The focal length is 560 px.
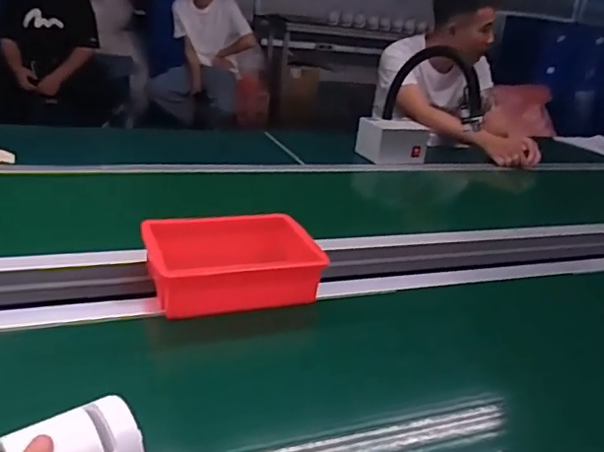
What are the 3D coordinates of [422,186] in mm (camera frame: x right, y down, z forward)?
(413, -135, 1926)

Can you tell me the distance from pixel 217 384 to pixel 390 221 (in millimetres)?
1184

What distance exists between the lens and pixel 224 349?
1.027m

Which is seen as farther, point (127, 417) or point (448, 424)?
point (448, 424)

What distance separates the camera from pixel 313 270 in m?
0.794

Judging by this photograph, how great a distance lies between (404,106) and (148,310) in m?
1.268

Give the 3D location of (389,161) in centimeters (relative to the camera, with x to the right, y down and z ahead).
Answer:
(24.1, -17.6, 153.8)

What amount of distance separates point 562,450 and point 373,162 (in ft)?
2.886

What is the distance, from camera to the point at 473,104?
131.6 cm

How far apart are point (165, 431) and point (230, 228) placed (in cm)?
45.8

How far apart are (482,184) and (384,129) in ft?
1.419

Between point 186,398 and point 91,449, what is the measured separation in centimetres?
62.2

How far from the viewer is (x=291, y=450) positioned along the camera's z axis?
1.842 feet

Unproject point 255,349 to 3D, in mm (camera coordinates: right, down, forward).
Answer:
(-87, 232, 1050)

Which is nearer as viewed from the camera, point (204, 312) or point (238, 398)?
point (204, 312)

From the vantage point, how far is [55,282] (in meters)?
0.838

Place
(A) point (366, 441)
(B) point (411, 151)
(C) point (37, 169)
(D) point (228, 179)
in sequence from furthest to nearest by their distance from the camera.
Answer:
1. (D) point (228, 179)
2. (B) point (411, 151)
3. (C) point (37, 169)
4. (A) point (366, 441)

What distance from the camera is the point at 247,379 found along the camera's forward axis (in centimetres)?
105.6

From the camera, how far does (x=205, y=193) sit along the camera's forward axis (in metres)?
1.714

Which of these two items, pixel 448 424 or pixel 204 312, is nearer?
pixel 448 424

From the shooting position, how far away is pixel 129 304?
2.509 ft

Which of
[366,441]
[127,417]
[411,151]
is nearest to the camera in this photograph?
[127,417]

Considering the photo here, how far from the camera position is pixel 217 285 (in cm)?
74.3
